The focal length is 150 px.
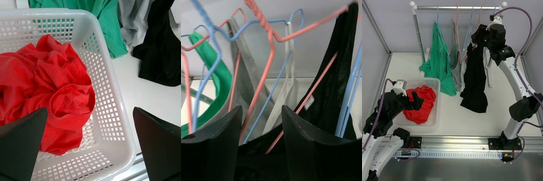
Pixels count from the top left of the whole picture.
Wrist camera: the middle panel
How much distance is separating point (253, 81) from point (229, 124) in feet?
0.771

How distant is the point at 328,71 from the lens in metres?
0.243

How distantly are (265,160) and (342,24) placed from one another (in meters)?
0.218

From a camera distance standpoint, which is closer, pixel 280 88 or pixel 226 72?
pixel 226 72

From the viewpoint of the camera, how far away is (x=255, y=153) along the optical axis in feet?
0.591

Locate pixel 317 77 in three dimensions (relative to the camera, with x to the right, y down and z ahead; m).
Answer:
(0.072, -0.021, 0.235)

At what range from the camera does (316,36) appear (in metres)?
0.407

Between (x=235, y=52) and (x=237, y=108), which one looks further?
(x=235, y=52)

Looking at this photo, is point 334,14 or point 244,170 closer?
point 244,170

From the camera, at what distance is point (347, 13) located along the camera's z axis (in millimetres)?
210

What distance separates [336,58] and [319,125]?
126 millimetres

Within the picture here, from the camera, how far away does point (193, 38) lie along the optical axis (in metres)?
0.334

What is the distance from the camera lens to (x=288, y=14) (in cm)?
36.2

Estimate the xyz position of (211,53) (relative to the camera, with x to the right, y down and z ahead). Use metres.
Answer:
(-0.150, -0.091, 0.360)

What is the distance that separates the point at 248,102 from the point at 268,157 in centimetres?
16.1

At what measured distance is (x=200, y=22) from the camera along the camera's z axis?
425 millimetres

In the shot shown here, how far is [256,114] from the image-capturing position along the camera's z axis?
0.337 m
